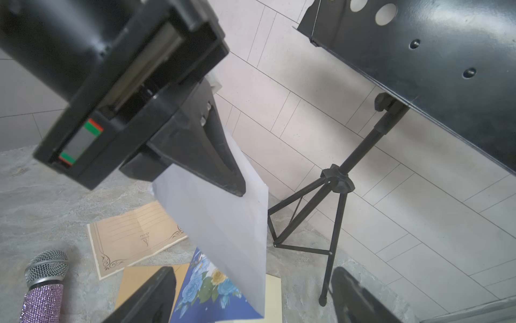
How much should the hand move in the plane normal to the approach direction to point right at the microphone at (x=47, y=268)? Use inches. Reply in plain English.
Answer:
The alignment correction needed for the microphone at (x=47, y=268) in the gripper frame is 12.9 in to the left and 6.8 in down.
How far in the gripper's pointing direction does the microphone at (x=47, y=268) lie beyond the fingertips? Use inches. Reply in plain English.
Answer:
The forward offset of the microphone at (x=47, y=268) from the gripper's fingertips along the approach axis is 5.1 in.
